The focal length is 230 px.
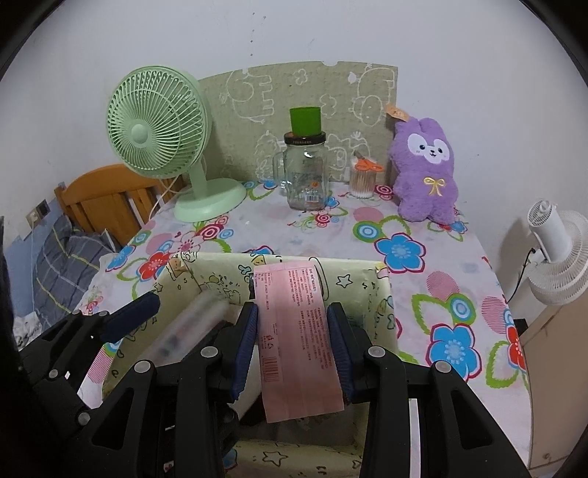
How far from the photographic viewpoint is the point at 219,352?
0.254ft

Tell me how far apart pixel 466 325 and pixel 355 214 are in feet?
0.876

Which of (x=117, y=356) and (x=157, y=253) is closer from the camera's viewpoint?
(x=117, y=356)

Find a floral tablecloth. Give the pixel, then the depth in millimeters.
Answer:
[415, 265], 292 millimeters

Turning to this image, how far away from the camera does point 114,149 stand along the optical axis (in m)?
0.298

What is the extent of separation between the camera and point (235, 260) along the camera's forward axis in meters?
0.189

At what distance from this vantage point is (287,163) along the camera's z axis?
1.207 ft

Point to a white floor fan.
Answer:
[559,254]

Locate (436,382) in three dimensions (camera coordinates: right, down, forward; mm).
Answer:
(50, 45, 57)

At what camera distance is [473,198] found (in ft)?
1.439

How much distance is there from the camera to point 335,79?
355 mm

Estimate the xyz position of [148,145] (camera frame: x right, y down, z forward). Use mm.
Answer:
(-229, -170, 279)

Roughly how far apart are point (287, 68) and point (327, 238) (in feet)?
1.188

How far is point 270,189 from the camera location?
499 millimetres

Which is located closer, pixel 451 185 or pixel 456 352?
pixel 456 352

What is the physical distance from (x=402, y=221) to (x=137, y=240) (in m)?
0.531

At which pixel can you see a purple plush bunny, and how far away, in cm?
[426, 169], 33.0 cm

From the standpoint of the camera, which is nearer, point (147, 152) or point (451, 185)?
point (147, 152)

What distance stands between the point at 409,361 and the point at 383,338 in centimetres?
10.6

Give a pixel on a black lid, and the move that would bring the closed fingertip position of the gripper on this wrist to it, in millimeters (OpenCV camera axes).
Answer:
(305,139), offset (21, -215, 200)

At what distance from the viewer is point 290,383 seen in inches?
4.11
